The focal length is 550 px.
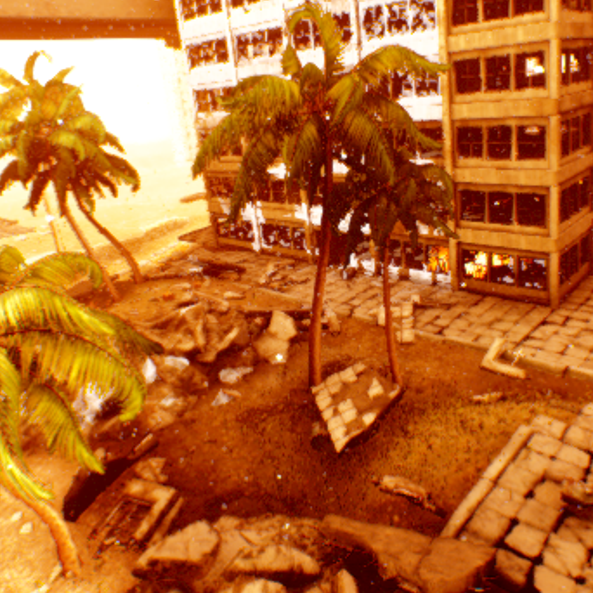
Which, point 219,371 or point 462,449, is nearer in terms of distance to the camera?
point 462,449

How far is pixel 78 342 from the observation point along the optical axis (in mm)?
11217

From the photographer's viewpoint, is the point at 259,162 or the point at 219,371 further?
the point at 219,371

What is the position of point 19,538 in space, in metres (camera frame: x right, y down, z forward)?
(-6.83, 5.92, 15.35)

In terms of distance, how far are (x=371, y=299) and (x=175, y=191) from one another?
173 ft

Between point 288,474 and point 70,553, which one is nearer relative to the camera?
point 70,553

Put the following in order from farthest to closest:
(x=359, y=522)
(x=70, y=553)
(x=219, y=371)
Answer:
1. (x=219, y=371)
2. (x=70, y=553)
3. (x=359, y=522)

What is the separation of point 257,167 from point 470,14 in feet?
85.5

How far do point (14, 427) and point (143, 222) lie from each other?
153 ft

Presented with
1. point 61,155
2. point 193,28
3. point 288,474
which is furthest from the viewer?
point 193,28

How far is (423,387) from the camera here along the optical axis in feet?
65.0

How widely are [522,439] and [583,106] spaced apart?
1642 centimetres

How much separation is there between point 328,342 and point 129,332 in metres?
12.9

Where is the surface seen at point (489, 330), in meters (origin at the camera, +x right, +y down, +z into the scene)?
(8.35, 1.36, 23.54)

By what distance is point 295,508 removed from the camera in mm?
15981

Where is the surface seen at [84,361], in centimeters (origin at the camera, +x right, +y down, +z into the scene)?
(-363, 105, 1014)

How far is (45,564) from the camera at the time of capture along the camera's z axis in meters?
14.7

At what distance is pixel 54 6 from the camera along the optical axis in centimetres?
3330

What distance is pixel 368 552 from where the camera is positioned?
1201 centimetres

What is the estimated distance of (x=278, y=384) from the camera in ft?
70.2

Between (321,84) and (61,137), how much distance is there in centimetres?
1924

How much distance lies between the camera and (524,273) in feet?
88.6

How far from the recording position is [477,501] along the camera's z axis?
13.7m
